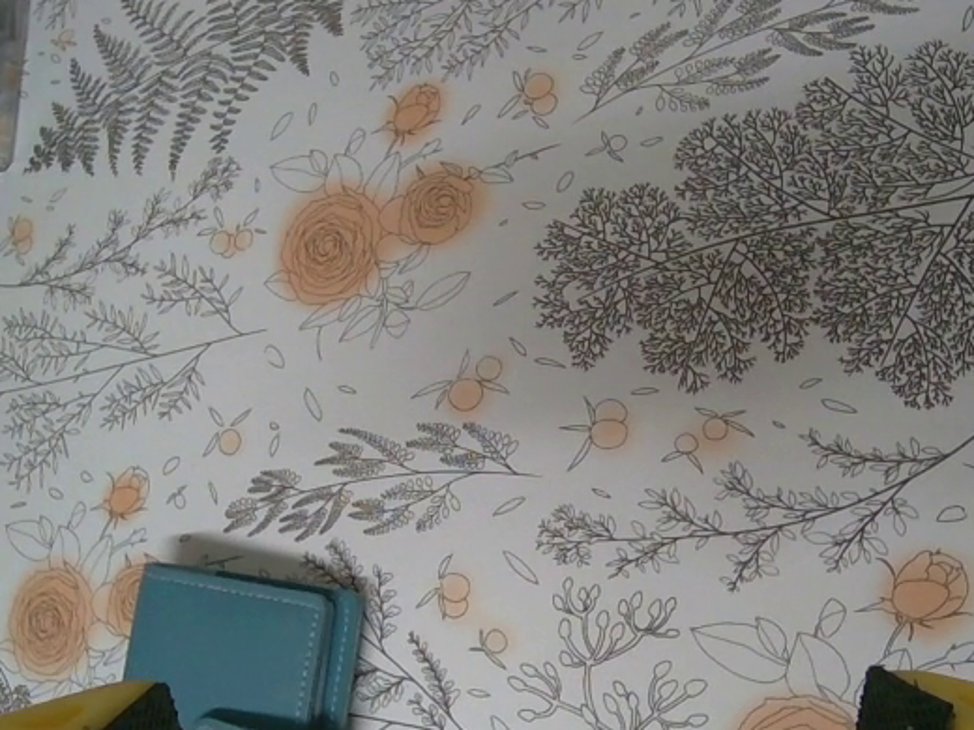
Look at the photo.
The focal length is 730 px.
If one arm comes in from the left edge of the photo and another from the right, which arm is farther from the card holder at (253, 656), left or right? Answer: Right
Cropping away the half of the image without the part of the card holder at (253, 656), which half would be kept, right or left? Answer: Left
